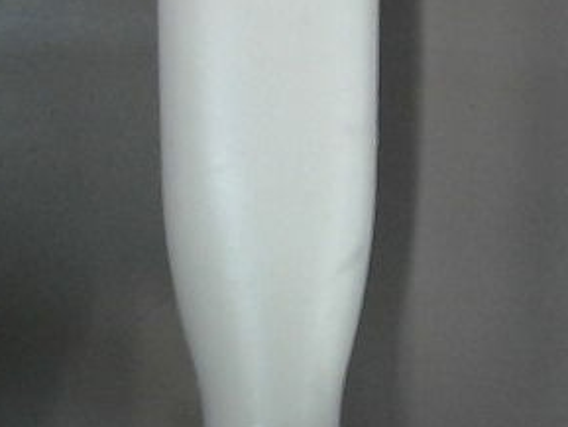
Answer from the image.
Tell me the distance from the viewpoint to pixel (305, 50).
The camera is 154 mm from pixel (305, 50).
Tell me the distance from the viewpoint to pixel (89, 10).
The camera is 205 mm from pixel (89, 10).
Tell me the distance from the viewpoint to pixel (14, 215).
The camera is 206 mm from pixel (14, 215).
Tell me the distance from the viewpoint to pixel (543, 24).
The camera is 216 mm from pixel (543, 24).
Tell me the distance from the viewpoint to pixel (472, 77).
The camera is 215 mm from pixel (472, 77).
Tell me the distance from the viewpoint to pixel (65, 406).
The camera is 209 mm from pixel (65, 406).
